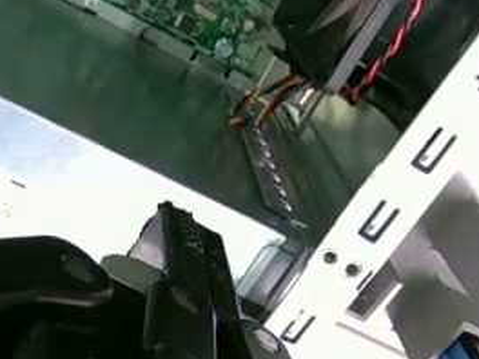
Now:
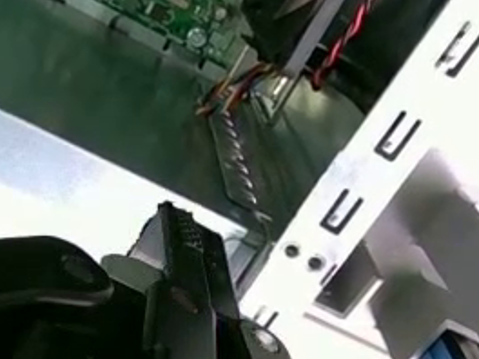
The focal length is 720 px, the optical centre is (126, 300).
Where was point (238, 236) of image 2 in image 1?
[277, 244]
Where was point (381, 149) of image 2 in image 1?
[418, 162]
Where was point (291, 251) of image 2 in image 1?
[329, 258]
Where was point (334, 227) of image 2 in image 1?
[371, 236]
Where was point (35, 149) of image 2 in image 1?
[85, 160]
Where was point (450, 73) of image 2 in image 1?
out of view
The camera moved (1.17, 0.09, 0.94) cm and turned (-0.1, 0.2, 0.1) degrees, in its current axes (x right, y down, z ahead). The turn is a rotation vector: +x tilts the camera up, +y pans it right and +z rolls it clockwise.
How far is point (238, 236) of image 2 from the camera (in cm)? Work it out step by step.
Match in image 1: (277, 244)
Lens distortion: small
Corrected for the turn = (277, 244) rotated by (0.1, -0.2, -0.1) degrees = (274, 243)
Parallax in x = 274 − 238 = 36 px
Pixels from centre = 274 − 126 = 148 px
Depth = (focal length × move right − pixels from centre × move ahead) / parallax = (720 × 1.17 − 148 × 0.94) / 36 = (842.4 − 139.12) / 36 = 703.28 / 36 = 19.5 cm
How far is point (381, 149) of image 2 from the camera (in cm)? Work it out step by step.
Match in image 1: (418, 162)
Lens distortion: small
Corrected for the turn = (418, 162) rotated by (0.1, -0.2, -0.1) degrees = (415, 160)
Parallax in x = 415 − 381 = 34 px
Pixels from centre = 415 − 126 = 289 px
Depth = (focal length × move right − pixels from centre × move ahead) / parallax = (720 × 1.17 − 289 × 0.94) / 34 = (842.4 − 271.66) / 34 = 570.74 / 34 = 16.8 cm
